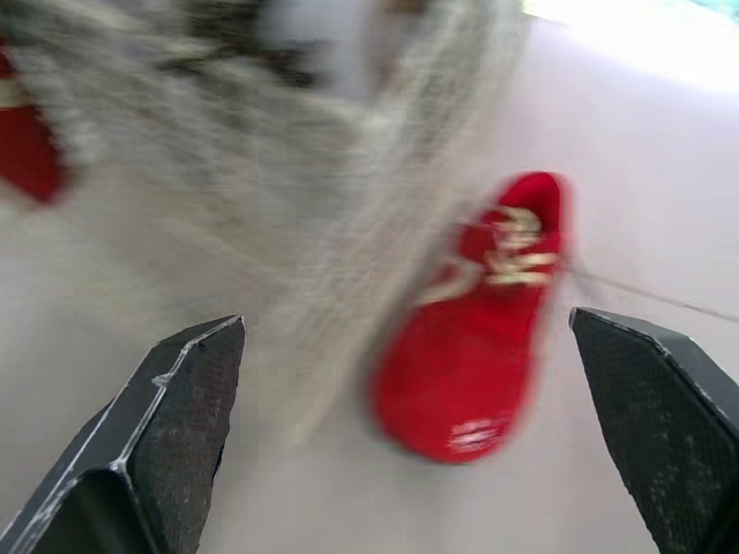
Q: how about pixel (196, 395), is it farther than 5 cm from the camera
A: Yep
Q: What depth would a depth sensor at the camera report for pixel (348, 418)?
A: 22.1 cm
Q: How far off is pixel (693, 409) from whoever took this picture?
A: 6.3 cm
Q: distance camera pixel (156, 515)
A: 6.1 cm
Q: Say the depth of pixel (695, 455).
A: 6.3 cm
